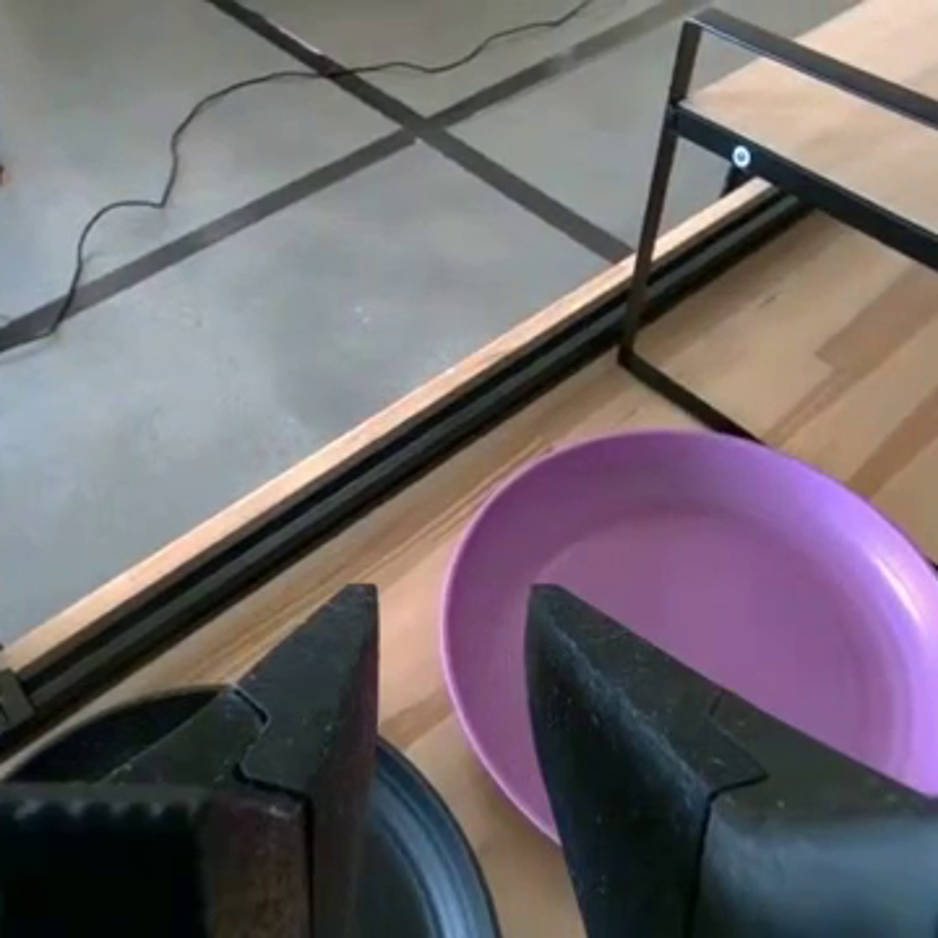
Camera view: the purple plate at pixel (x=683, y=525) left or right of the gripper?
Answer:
Right
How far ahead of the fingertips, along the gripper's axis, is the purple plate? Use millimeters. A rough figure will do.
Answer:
249 mm
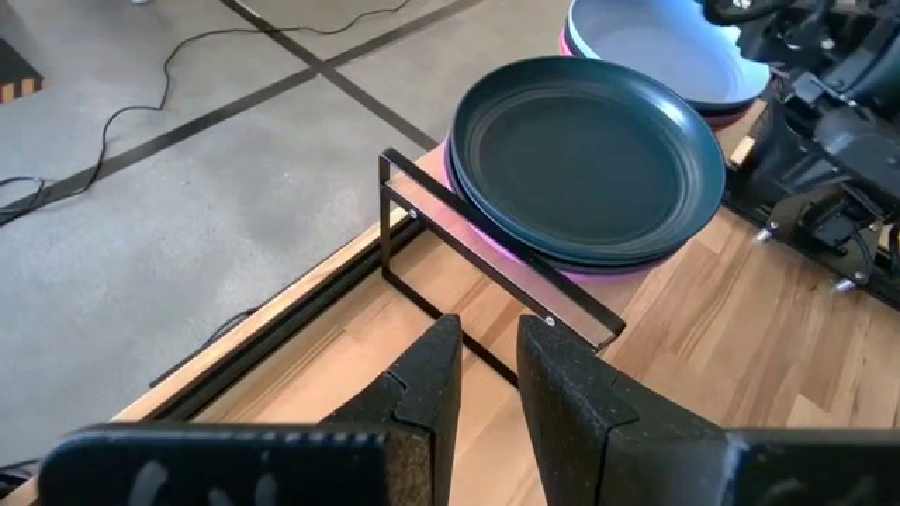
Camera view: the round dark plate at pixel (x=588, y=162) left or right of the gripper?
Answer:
Right
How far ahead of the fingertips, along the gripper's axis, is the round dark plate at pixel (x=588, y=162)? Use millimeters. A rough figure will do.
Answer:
254 mm
